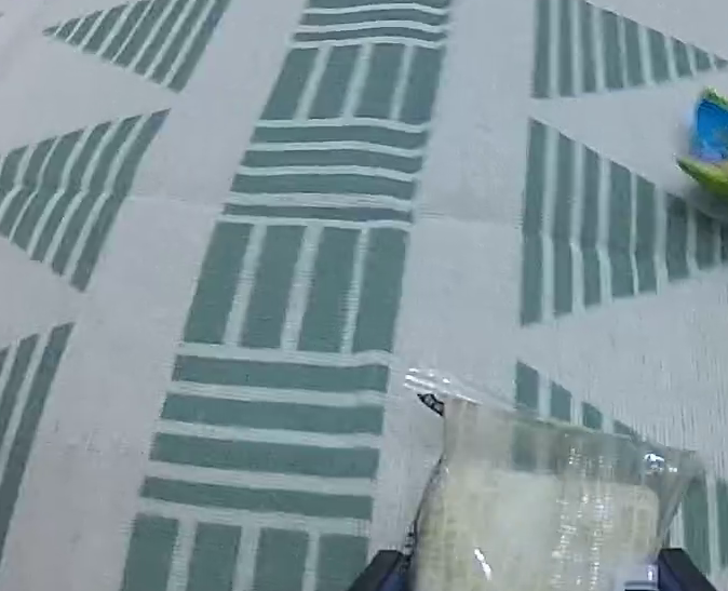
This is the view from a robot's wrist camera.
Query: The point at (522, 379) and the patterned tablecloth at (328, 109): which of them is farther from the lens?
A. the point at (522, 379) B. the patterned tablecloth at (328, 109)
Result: B. the patterned tablecloth at (328, 109)
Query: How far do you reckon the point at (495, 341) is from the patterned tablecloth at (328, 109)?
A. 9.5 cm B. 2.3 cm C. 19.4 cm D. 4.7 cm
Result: A. 9.5 cm
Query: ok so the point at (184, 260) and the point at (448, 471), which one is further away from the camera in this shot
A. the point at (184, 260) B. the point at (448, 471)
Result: A. the point at (184, 260)
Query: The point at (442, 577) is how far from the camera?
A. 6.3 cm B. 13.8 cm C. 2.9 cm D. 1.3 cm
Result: B. 13.8 cm
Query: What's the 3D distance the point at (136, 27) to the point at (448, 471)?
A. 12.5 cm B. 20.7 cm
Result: B. 20.7 cm
